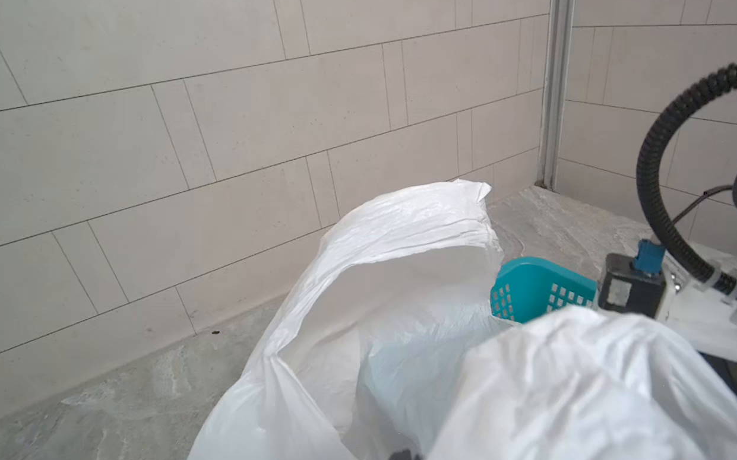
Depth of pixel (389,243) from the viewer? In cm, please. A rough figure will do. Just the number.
23
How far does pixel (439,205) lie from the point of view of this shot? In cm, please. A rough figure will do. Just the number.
24
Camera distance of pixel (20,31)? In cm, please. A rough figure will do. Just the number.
46
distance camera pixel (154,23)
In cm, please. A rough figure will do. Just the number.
50
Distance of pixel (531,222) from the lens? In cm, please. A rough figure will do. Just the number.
72
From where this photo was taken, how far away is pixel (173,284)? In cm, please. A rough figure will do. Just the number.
61
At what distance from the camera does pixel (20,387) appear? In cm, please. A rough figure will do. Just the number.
56
